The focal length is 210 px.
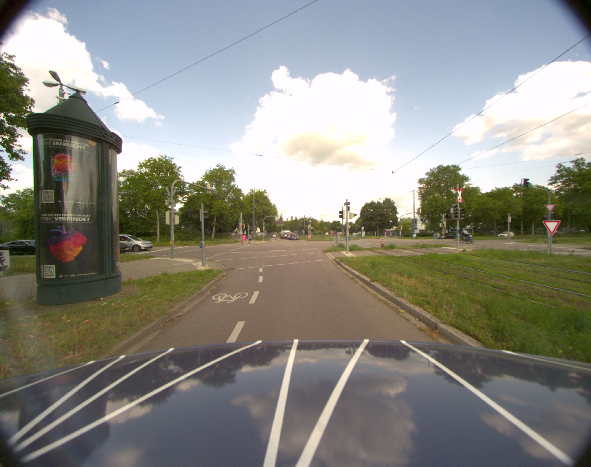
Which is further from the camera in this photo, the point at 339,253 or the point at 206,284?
the point at 339,253

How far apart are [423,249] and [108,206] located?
20.9 meters

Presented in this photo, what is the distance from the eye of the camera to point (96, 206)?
5.22m

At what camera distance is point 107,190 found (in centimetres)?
555

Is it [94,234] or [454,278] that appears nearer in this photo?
[94,234]

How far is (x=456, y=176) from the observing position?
49.7m

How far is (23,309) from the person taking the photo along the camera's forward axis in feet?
16.8

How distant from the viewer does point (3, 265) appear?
28.7 feet

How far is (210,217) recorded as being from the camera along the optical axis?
45033 millimetres

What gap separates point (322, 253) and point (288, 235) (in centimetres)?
3975

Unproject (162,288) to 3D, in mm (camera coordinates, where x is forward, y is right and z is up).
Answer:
(6371, -4125, -1624)

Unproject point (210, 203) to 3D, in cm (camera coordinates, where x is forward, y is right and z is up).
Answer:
(3839, -1592, 601)

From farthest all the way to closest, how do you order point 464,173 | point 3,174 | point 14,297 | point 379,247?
1. point 464,173
2. point 379,247
3. point 3,174
4. point 14,297

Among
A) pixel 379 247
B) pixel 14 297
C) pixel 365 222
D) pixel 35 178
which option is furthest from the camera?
pixel 365 222

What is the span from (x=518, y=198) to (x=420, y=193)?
44.0m

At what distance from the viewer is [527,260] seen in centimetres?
1022

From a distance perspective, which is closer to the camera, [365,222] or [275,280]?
[275,280]

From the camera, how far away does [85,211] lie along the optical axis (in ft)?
16.5

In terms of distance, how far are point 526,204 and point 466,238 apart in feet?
226

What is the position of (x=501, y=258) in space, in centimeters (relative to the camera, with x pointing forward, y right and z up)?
(1129, 1112, -124)

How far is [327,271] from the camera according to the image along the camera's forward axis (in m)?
8.80

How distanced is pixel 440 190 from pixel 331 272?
58.3 metres

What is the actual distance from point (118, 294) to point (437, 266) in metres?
12.0
